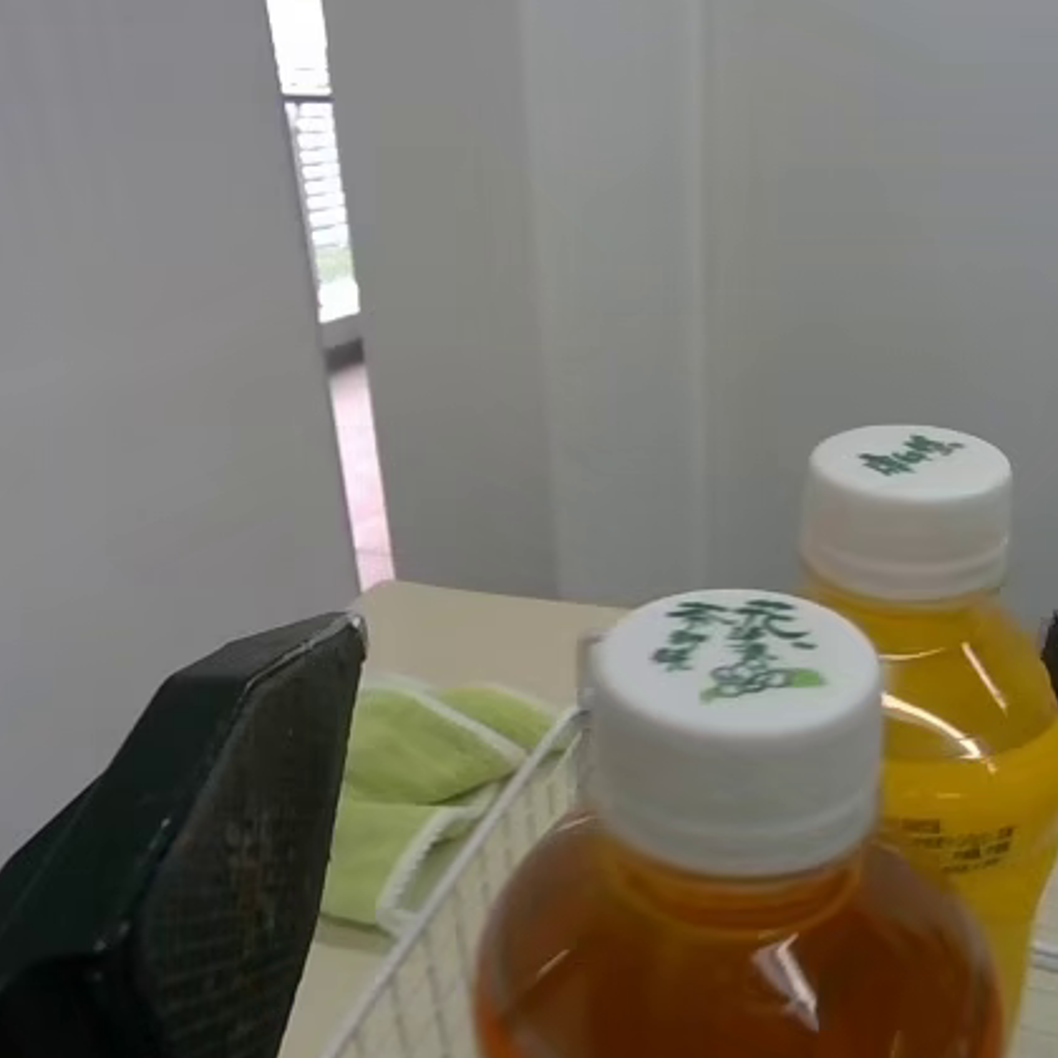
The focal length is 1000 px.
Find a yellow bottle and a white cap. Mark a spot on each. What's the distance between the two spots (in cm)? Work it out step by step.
Yellow bottle: pixel (905, 502), depth ≈ 13.4 cm
White cap: pixel (731, 696), depth ≈ 9.0 cm
Gap in the image plane ≈ 3.4 cm
Depth gap = 13.4 - 9.0 = 4.4 cm
Straight-line distance = sqrt(gap in the image plane^2 + depth gap^2) = sqrt(3.4^2 + 4.4^2) = 5.6 cm
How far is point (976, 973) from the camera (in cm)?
10.9
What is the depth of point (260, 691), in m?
0.074
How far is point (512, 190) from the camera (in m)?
0.804
